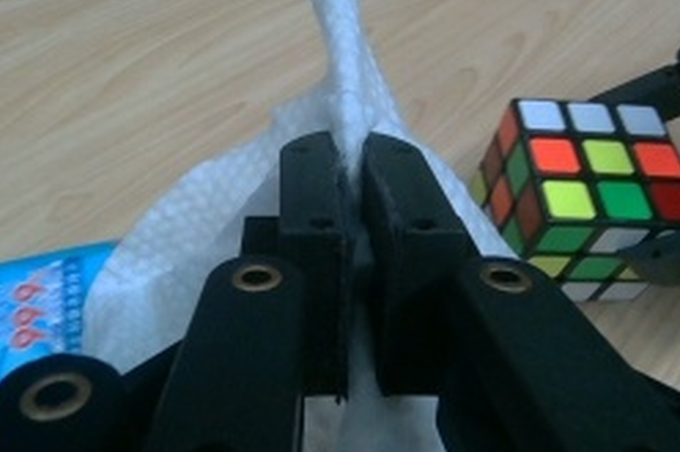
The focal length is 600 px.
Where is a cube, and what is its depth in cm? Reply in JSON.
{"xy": [582, 187], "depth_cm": 19.7}
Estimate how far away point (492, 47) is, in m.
0.35
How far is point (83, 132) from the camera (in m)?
0.30
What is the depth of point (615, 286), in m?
0.22
